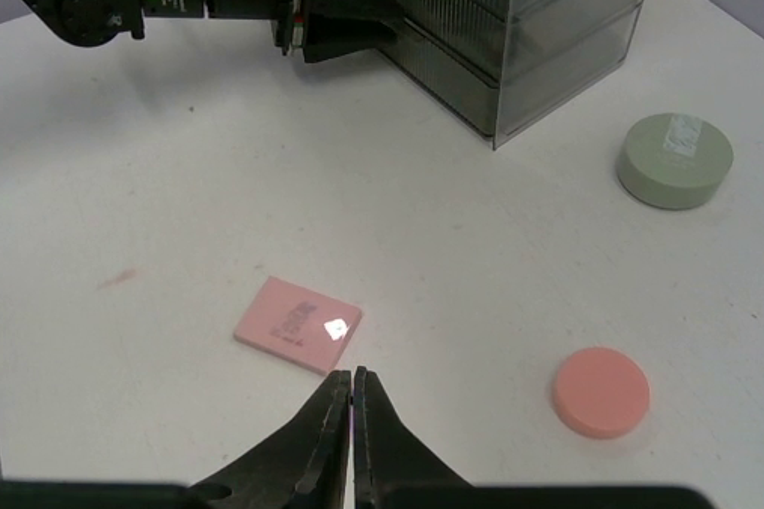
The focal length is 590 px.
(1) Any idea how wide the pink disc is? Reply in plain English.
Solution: I'd estimate 58 mm.
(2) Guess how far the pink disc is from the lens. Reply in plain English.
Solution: Close to 353 mm.
